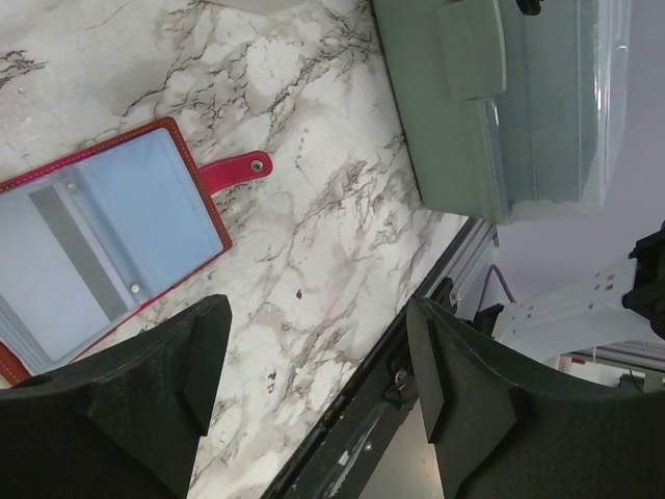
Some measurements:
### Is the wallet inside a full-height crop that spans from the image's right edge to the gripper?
No.

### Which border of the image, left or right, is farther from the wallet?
Right.

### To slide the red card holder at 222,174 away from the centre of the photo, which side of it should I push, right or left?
Right.

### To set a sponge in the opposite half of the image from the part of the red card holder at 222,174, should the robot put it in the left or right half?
Right.

